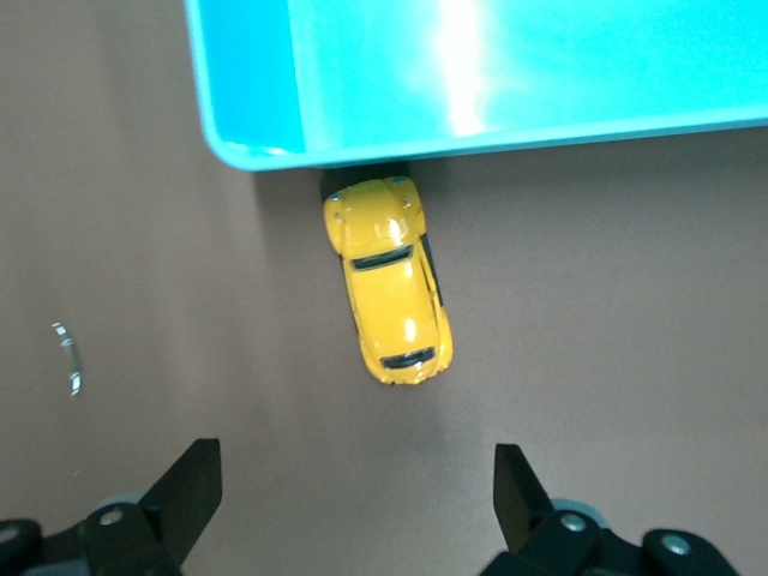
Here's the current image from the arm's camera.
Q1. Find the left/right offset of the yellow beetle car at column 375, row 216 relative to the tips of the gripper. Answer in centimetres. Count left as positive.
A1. -0.4

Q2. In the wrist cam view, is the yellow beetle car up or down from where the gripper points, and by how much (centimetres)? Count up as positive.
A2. 9.3

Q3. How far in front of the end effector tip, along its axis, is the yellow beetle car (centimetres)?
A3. 6.5

